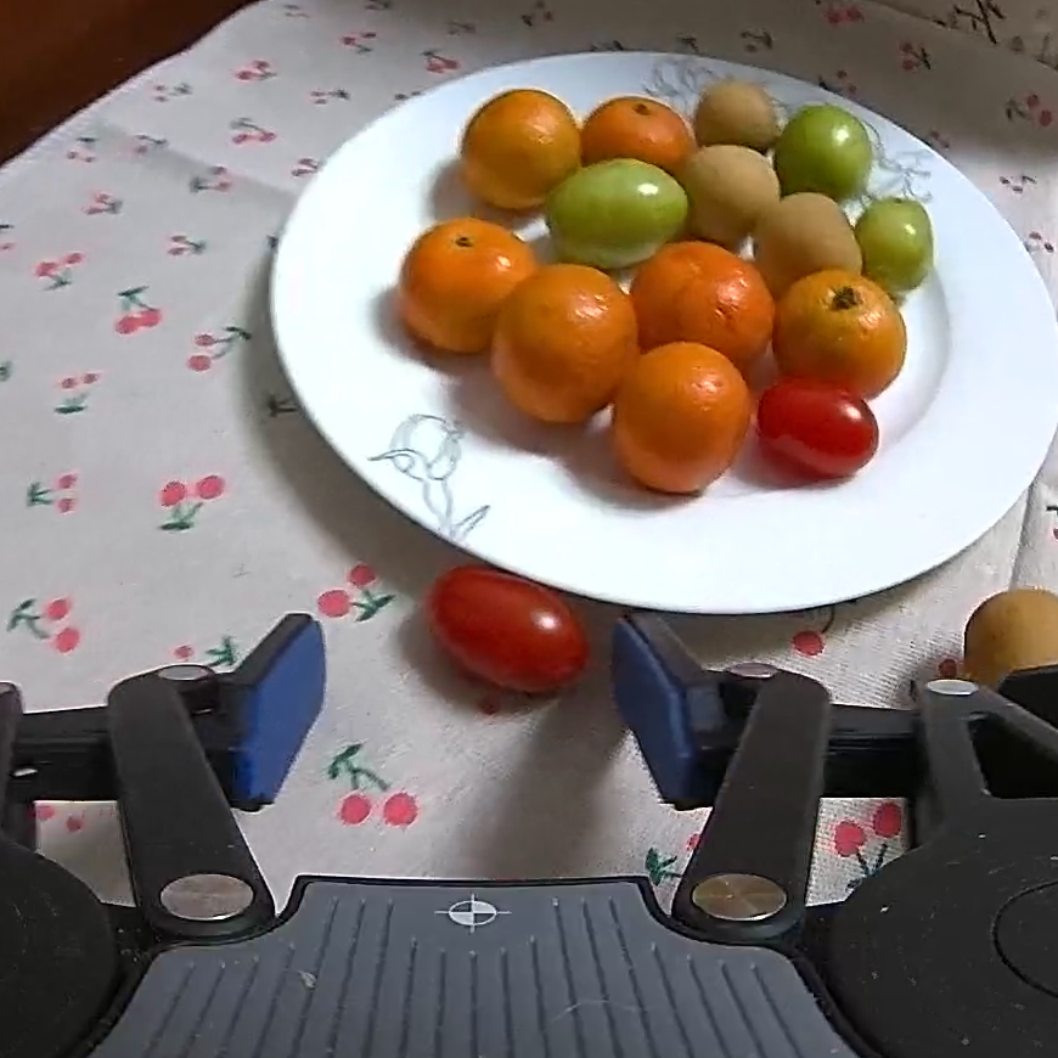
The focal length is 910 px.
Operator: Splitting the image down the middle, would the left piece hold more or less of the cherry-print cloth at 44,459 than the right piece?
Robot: More
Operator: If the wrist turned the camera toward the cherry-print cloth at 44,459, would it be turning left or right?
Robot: Left
